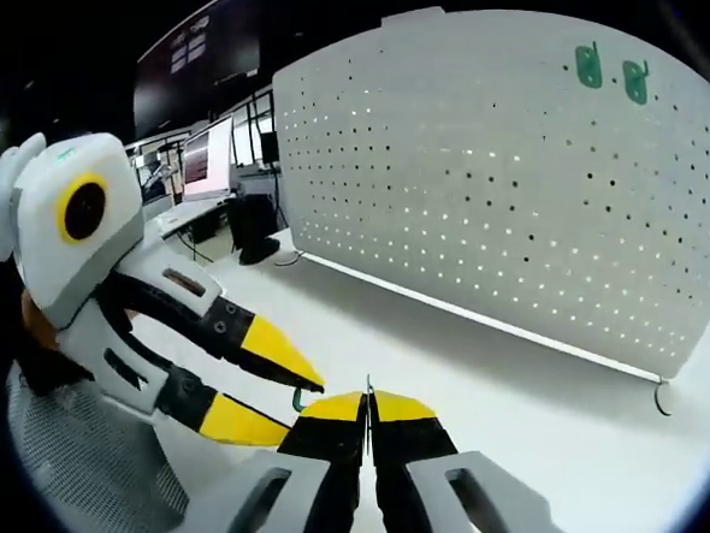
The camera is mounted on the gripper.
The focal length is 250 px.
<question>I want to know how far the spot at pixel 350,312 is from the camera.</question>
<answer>0.340 m</answer>
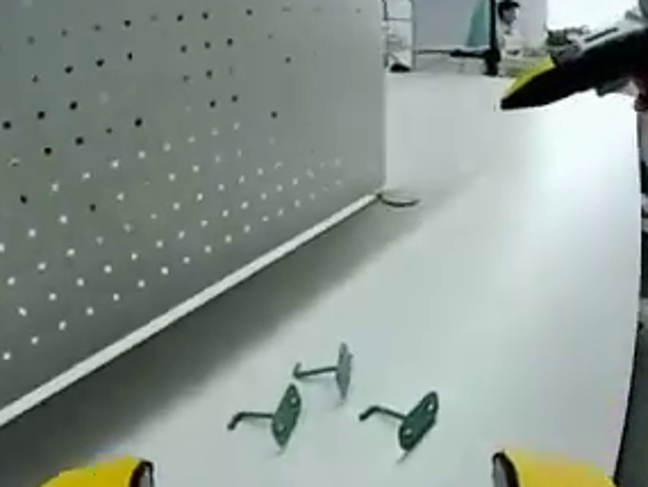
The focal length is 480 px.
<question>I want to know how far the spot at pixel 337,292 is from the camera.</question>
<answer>0.452 m</answer>
